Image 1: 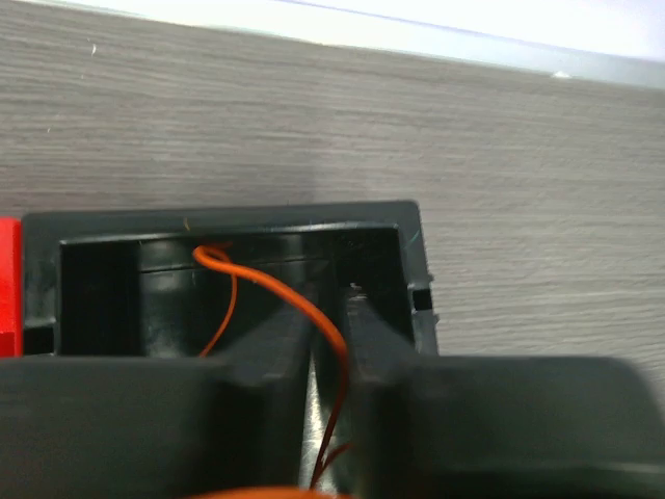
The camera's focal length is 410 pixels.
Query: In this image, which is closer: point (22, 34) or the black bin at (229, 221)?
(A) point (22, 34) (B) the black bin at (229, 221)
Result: B
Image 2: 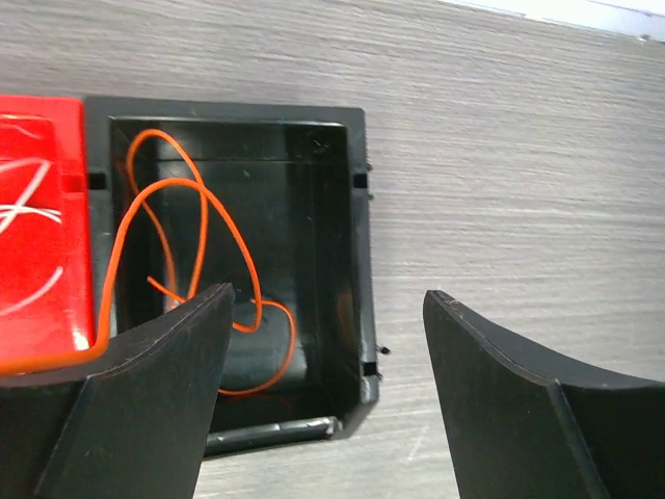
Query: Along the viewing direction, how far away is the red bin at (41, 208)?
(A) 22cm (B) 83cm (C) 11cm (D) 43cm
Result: A
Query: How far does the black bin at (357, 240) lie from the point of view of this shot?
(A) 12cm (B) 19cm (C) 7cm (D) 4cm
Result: B
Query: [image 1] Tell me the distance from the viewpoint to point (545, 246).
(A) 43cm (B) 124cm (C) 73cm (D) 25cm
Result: D
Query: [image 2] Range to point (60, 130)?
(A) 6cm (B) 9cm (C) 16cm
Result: C
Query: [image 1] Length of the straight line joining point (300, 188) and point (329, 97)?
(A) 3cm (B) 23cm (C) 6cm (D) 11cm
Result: C
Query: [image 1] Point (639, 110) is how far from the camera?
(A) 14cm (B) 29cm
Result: B
